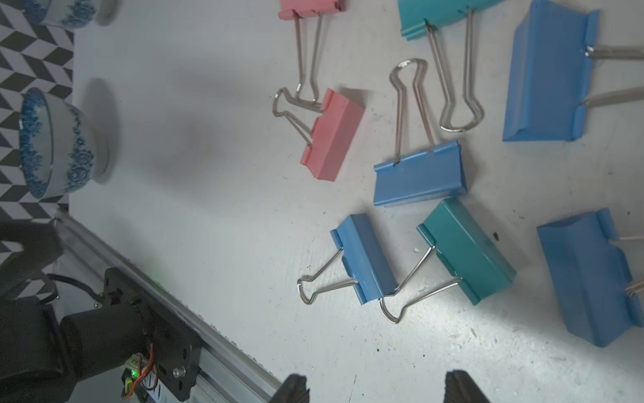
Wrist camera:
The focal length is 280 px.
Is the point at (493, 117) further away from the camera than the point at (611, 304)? yes
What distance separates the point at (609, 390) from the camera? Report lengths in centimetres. 10.5 cm
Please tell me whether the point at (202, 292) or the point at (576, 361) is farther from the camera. the point at (202, 292)
